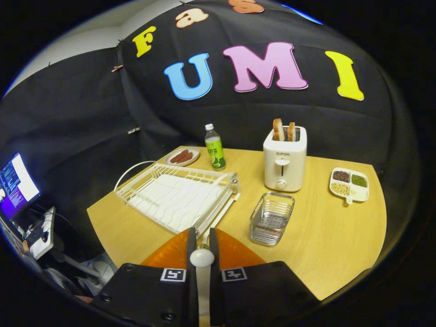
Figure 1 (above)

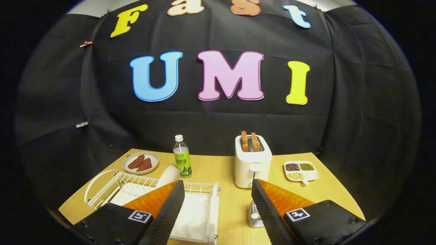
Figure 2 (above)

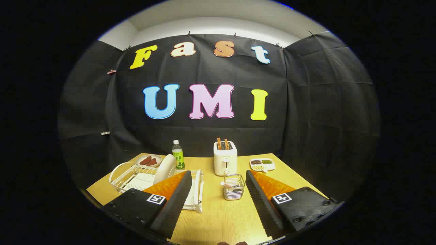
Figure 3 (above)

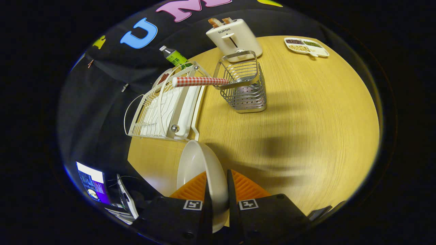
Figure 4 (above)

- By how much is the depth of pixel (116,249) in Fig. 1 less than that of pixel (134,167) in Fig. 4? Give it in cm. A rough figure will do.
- 12 centimetres
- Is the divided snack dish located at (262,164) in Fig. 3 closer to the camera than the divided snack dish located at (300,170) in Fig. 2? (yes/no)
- no
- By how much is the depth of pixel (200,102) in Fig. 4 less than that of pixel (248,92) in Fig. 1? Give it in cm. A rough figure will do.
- 29 centimetres
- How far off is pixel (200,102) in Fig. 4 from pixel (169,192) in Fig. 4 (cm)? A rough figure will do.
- 31 centimetres
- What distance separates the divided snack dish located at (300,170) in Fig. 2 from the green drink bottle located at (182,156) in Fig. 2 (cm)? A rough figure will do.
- 51 centimetres
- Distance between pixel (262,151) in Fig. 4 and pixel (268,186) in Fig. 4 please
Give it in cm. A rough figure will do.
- 7 centimetres
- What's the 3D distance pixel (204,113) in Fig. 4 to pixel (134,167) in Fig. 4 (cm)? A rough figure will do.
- 50 centimetres
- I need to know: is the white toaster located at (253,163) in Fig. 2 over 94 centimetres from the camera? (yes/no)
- no
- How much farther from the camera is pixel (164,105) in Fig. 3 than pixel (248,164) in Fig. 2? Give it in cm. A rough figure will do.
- 35 centimetres
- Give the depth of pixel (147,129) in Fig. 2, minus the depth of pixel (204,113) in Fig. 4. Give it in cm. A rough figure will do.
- 47 centimetres
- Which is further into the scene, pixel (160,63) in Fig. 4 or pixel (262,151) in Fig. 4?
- pixel (160,63) in Fig. 4
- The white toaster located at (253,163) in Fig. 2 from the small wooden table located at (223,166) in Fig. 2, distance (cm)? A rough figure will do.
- 24 centimetres
